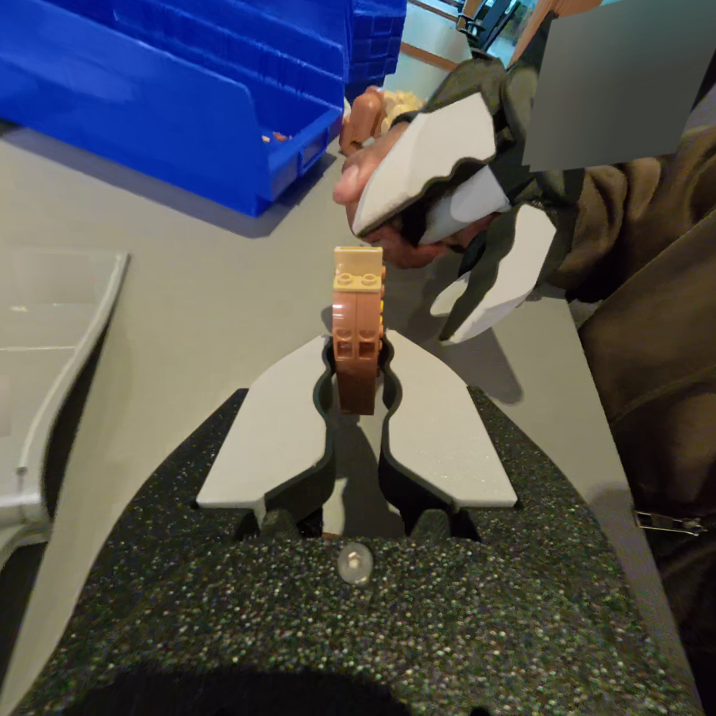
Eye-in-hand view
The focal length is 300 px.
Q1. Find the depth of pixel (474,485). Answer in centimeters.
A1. About 6.6 centimeters.

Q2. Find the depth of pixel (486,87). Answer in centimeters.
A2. About 13.8 centimeters.

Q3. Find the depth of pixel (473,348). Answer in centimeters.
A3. About 26.1 centimeters.

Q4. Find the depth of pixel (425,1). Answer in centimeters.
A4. About 356.9 centimeters.

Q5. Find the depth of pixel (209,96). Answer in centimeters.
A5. About 20.8 centimeters.

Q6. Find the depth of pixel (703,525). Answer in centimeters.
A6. About 18.4 centimeters.

